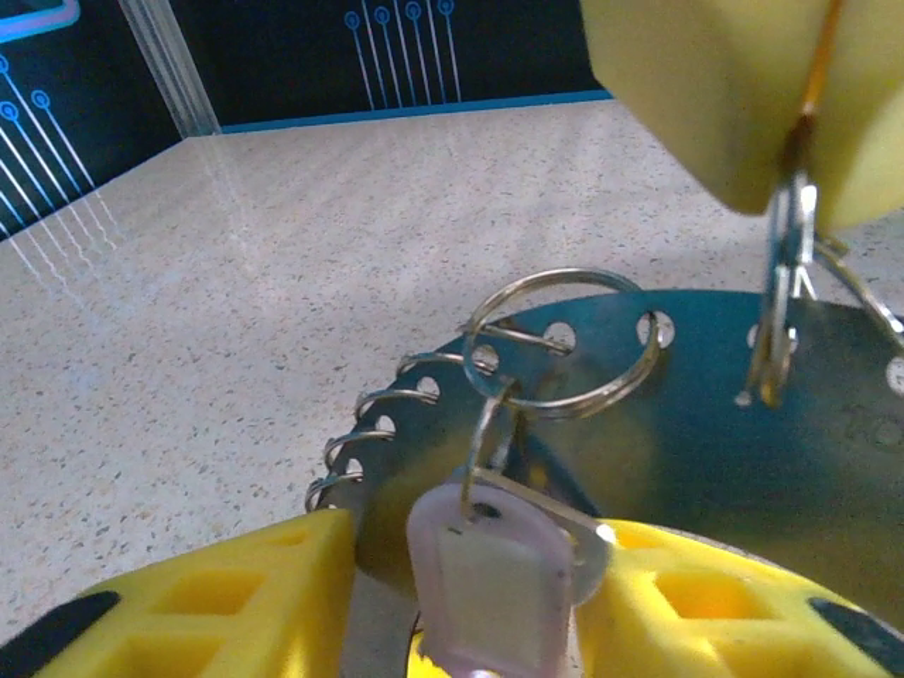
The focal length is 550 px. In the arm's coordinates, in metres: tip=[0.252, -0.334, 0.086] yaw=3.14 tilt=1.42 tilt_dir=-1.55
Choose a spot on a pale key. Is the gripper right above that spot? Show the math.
Pale key: pixel (488, 593)
Where the gripper would land: below the image
Offset right in the image ≈ 0.007 m
Offset up in the image ≈ -0.020 m (measured in the arm's xy plane; from this camera angle, the point appears above the landing spot)
Image right, in the arm's axes = (cos(yaw), sin(yaw)) = (cos(3.14), sin(3.14)) = (-1.000, 0.002)
Image up, in the arm's axes = (-sin(yaw), cos(yaw)) = (-0.002, -1.000)
Move = offset right × image right + offset up × image up = 0.007 × (-1.000, 0.002) + (-0.020) × (-0.002, -1.000) = (-0.007, 0.020) m
Goal = tip + move = (0.252, -0.334) + (-0.007, 0.020) = (0.245, -0.314) m
Distance to move = √((-0.007)² + 0.020²) = 0.021 m
Lined up (within 0.02 m)? 0.021 ≥ 0.02, so no
